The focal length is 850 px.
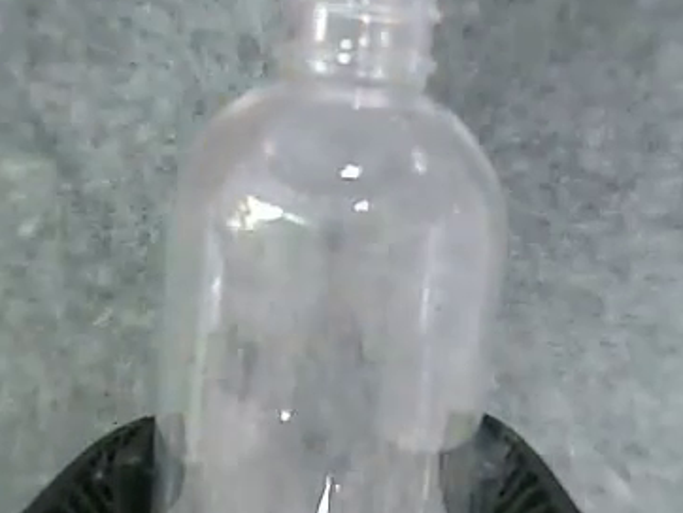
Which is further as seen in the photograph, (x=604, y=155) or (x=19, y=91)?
(x=604, y=155)

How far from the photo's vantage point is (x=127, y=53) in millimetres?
215

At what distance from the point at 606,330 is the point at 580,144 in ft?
0.178

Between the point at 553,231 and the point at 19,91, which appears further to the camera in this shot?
the point at 553,231

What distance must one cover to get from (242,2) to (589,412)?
149 millimetres

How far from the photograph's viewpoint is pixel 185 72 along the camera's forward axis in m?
0.218

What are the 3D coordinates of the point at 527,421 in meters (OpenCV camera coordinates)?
(0.054, 0.048, 0.243)

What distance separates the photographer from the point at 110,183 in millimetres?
216

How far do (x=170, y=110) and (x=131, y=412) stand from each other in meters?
0.079

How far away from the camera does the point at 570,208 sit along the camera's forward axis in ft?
0.790

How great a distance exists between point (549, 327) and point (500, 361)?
17mm

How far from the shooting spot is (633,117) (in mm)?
243

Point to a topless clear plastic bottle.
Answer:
[329,227]

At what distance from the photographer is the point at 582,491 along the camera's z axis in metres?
0.248

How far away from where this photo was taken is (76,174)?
0.215m

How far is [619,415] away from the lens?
248mm

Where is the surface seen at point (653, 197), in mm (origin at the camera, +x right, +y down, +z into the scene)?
(90, -17, 246)
